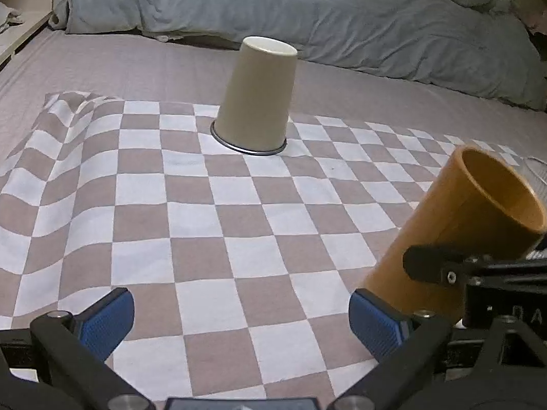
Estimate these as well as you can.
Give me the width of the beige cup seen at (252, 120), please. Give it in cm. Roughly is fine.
Around 7 cm.
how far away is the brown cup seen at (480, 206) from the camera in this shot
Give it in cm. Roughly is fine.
Around 16 cm.
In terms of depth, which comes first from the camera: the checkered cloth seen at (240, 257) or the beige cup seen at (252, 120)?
The checkered cloth.
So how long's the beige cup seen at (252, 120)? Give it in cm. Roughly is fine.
Around 12 cm.
